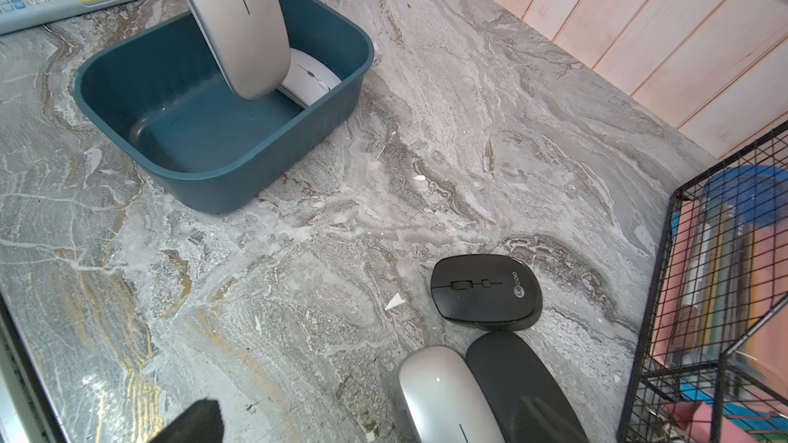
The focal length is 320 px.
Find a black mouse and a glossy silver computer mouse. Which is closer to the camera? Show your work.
Black mouse: at (486, 293), depth ≈ 26.1 cm
Glossy silver computer mouse: at (461, 441), depth ≈ 21.2 cm
Depths: 21.2 < 26.1
Closer to the camera: glossy silver computer mouse
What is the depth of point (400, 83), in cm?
41.1
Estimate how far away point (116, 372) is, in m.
0.221
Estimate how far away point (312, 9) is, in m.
0.358
